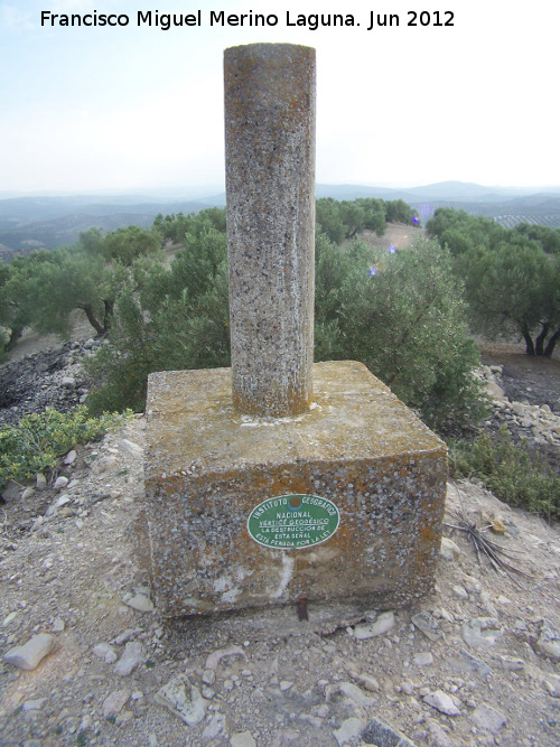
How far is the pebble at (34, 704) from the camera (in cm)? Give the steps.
Opposite edges: (22, 706), (45, 703)
Real size ≈ 14.6 cm
Apparent size = √((45 − 22)² + (706 − 703)²) = 23 px
Focal length ≈ 470 px
Distance = focal length × real size ÷ apparent size = 470 × 14.6 ÷ 23 = 298.3 cm
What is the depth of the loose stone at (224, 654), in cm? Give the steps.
Opposite edges: (204, 667), (244, 651)
Real size ≈ 28.7 cm
Apparent size = √((244 − 204)² + (667 − 651)²) = 43 px
Distance = focal length × real size ÷ apparent size = 470 × 28.7 ÷ 43 = 313.7 cm
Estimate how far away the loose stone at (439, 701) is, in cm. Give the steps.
Opposite edges: (427, 693), (459, 714)
Real size ≈ 23.5 cm
Apparent size = √((459 − 427)² + (714 − 693)²) = 38 px
Distance = focal length × real size ÷ apparent size = 470 × 23.5 ÷ 38 = 290.7 cm
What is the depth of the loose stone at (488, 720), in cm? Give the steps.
Opposite edges: (474, 709), (501, 729)
Real size ≈ 19.7 cm
Apparent size = √((501 − 474)² + (729 − 709)²) = 34 px
Distance = focal length × real size ÷ apparent size = 470 × 19.7 ÷ 34 = 272.3 cm
